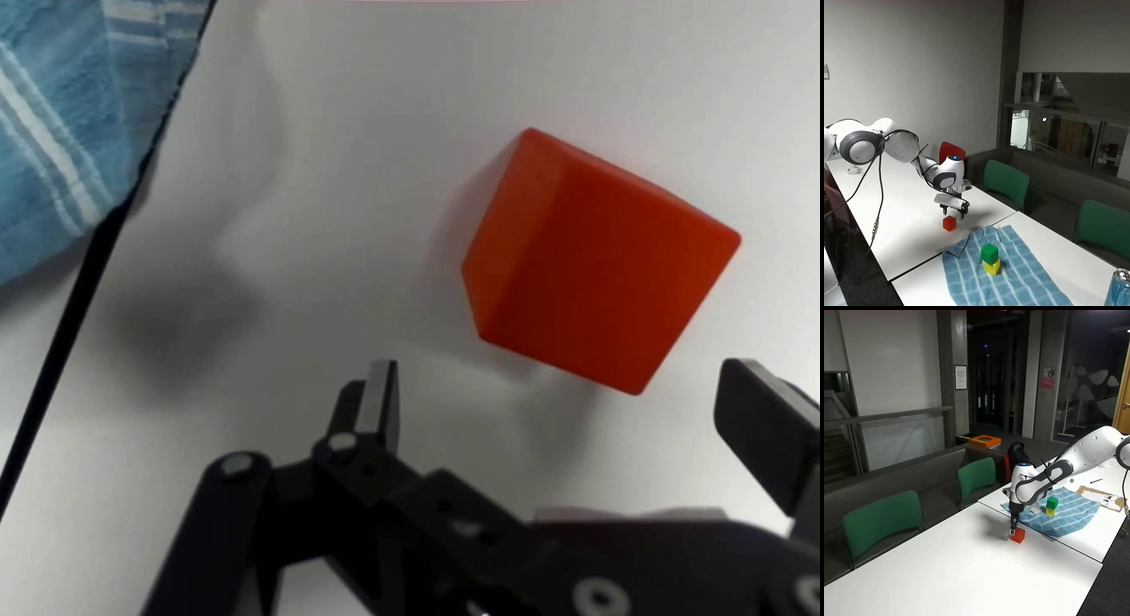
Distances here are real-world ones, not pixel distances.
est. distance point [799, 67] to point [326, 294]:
6.3 inches
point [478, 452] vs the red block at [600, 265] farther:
point [478, 452]
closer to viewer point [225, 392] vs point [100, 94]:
point [100, 94]
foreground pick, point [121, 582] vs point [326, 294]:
point [326, 294]
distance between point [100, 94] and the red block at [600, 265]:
5.5 inches
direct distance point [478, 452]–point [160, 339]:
4.8 inches
